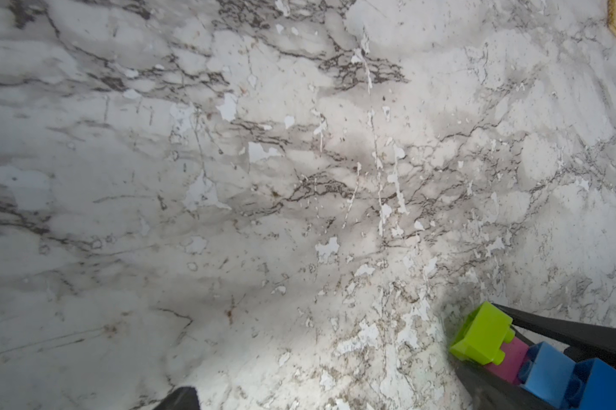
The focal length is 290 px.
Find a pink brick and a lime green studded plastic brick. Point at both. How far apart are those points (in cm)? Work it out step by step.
Pink brick: pixel (516, 348), depth ~ 18.1 cm
Lime green studded plastic brick: pixel (485, 332), depth ~ 17.9 cm
Gap in the image plane ~ 2.3 cm
Depth gap = 18.1 - 17.9 = 0.2 cm
Distance = sqrt(gap in the image plane**2 + depth gap**2) = sqrt(2.3**2 + 0.2**2) = 2.3 cm
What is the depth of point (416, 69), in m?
0.203
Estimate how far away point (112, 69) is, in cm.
11.8
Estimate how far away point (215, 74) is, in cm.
13.7
